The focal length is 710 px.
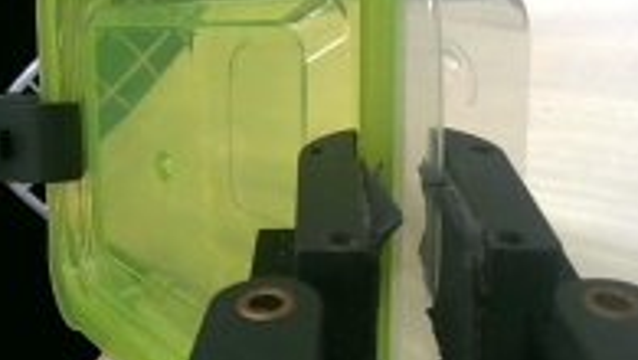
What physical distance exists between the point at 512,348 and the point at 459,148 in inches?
1.41

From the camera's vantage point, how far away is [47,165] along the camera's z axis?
0.703 feet

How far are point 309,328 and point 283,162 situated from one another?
12.6 cm

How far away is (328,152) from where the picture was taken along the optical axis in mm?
102

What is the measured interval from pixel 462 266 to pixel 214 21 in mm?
135

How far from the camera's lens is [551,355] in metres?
0.069

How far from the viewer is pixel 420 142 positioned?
0.100 meters

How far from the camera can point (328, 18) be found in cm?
17.4

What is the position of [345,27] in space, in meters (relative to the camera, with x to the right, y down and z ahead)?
(0.006, -0.037, 0.172)

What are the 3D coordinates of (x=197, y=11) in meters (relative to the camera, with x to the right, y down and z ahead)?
(-0.034, -0.047, 0.198)

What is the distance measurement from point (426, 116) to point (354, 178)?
0.017 m

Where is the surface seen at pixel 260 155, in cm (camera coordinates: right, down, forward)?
(-1.6, -0.7, 19.5)

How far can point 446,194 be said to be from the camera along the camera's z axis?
0.294 ft

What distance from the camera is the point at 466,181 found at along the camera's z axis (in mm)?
91

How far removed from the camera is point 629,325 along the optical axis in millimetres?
65

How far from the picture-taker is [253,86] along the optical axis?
0.189 metres

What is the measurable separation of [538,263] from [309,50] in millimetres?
114

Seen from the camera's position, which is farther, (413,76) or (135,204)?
(135,204)

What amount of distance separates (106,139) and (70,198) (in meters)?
0.025
